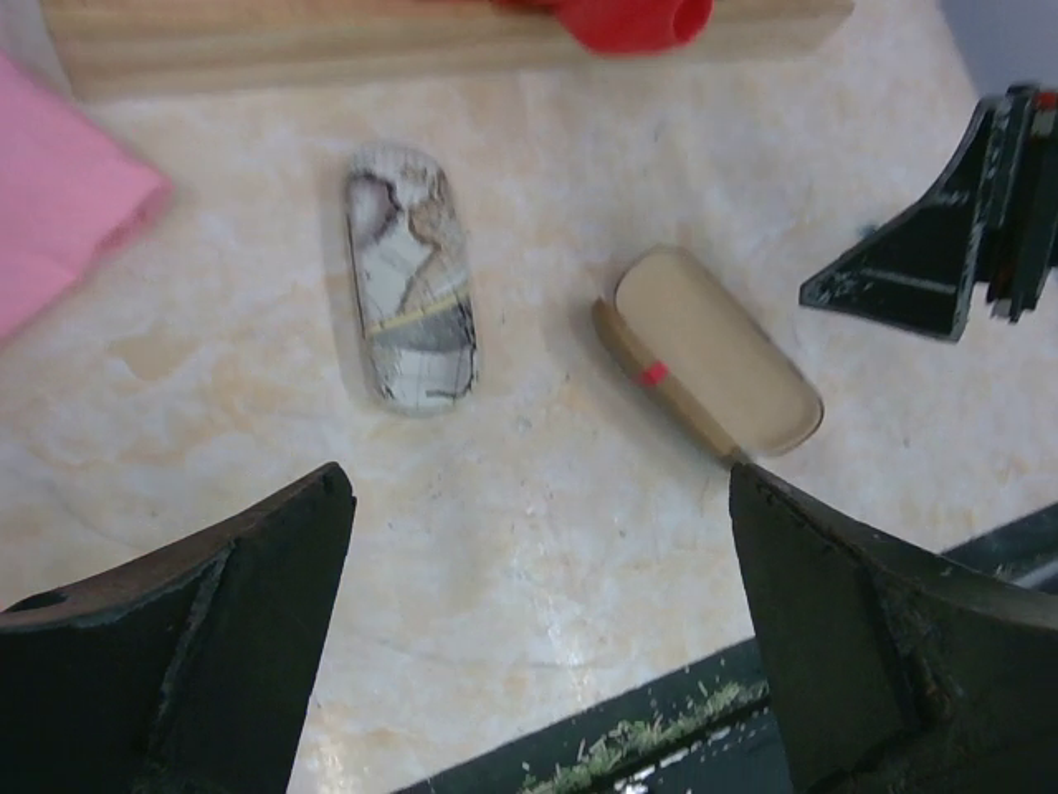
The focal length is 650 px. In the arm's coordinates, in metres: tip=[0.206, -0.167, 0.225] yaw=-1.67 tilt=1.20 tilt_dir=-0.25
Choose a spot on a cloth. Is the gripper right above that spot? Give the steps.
Cloth: pixel (78, 197)
Where the gripper would land: (400, 549)
Gap right in the image ≈ -0.169 m
Gap up in the image ≈ 0.156 m
Image right, in the arm's axes = (cos(yaw), sin(yaw)) = (cos(-1.67), sin(-1.67)) = (-0.099, -0.995)
Image up, in the arm's axes = (-sin(yaw), cos(yaw)) = (0.995, -0.099)
Move = gap right × image right + gap up × image up = -0.169 × (-0.099, -0.995) + 0.156 × (0.995, -0.099) = (0.172, 0.153) m
New position = tip + move = (0.206, -0.167) + (0.172, 0.153) = (0.378, -0.014) m
Length of the move = √(0.172² + 0.153²) = 0.230 m
Lined up (within 0.02 m)? 0.230 ≥ 0.02, so no
